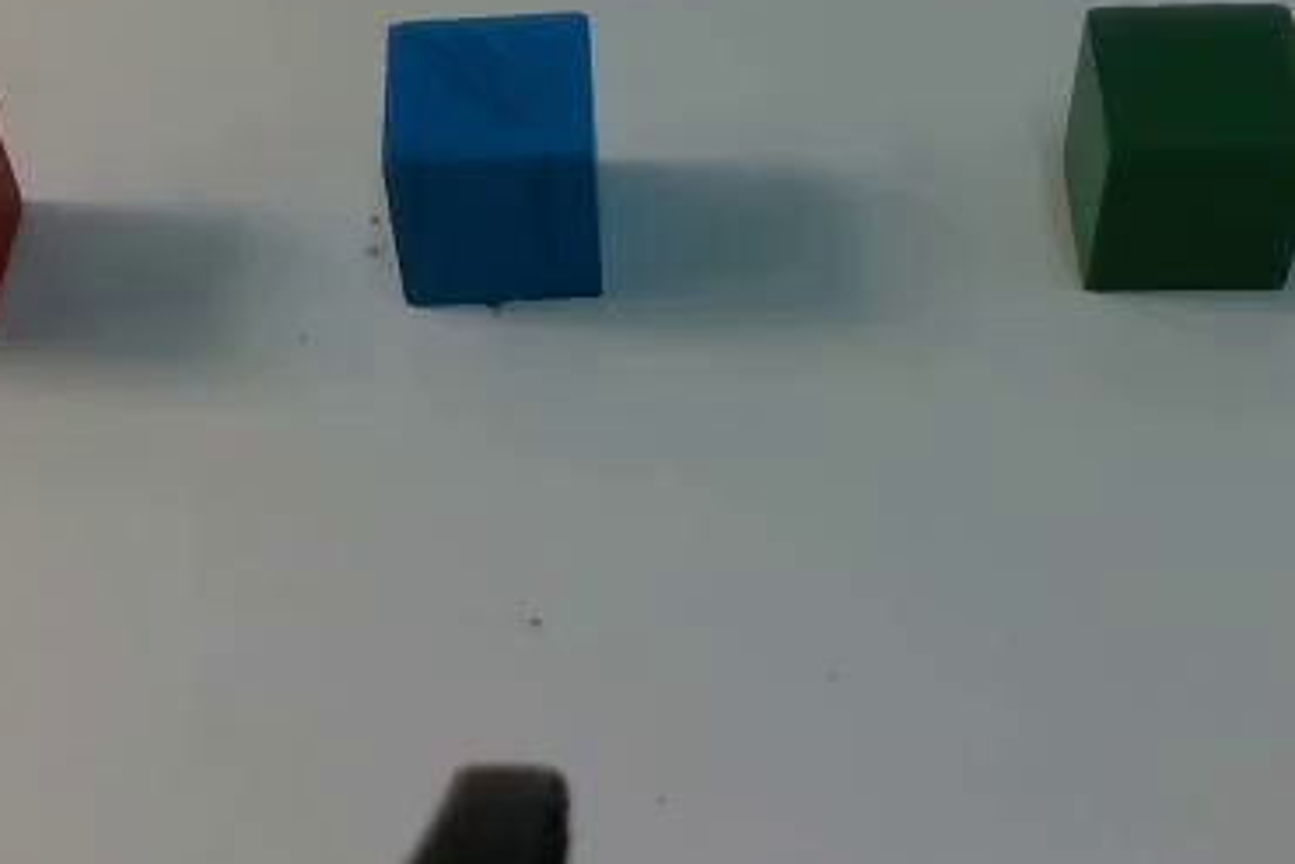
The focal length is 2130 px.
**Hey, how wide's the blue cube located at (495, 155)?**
Just about 49 mm.

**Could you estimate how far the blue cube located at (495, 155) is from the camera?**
Around 492 mm.

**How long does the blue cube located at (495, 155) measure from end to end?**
70 mm.

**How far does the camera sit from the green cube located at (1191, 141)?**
The green cube located at (1191, 141) sits about 490 mm away.

